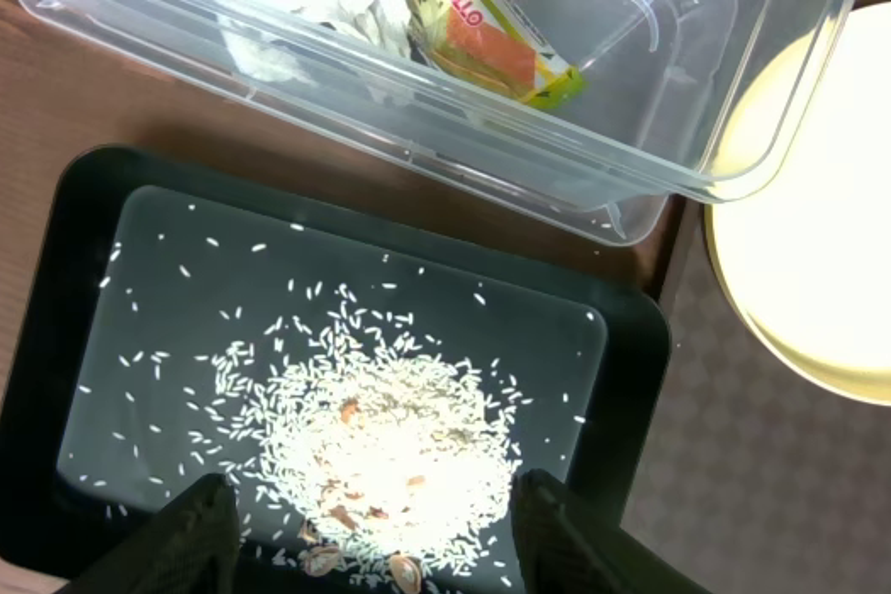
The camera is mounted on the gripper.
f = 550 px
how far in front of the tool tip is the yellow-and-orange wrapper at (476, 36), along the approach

About 8.3 in.

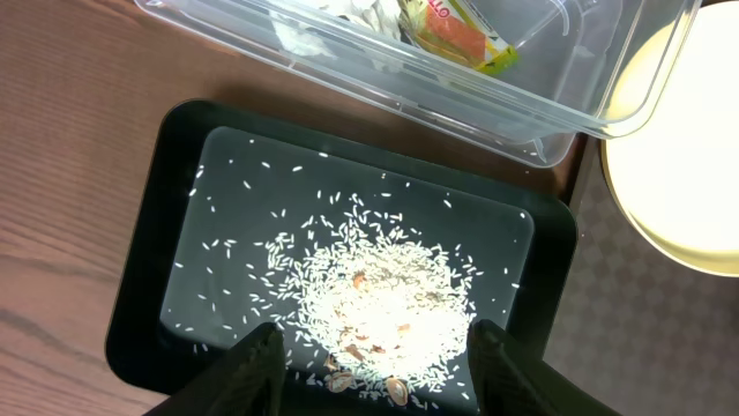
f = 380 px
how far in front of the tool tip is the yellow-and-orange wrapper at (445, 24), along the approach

About 8.3 in.

